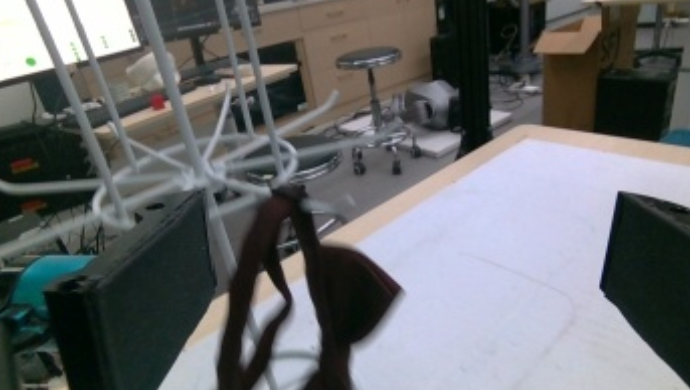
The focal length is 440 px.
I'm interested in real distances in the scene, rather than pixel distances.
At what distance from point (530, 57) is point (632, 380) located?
3717mm

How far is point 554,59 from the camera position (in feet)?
7.40

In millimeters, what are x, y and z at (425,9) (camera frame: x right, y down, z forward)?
(648, -1493, 3428)

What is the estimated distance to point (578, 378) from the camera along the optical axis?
1.017ft

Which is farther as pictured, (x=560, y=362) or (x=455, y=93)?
(x=455, y=93)

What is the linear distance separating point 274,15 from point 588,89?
1.85 m

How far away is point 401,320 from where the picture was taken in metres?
0.39

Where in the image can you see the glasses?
[355,294]

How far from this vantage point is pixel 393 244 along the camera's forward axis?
50.4 cm

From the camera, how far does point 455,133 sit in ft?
8.13

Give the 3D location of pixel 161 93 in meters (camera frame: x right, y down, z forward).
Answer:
(-0.629, -0.351, 1.515)

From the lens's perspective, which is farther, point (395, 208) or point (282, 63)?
point (282, 63)

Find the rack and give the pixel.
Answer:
[188, 171]

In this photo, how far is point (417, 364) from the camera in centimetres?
34.6

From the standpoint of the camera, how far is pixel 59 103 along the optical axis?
1.53 metres

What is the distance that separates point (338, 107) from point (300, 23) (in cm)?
64.4

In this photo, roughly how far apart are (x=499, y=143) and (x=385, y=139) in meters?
1.56

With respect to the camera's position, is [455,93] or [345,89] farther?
[345,89]

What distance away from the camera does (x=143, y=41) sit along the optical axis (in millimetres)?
1615
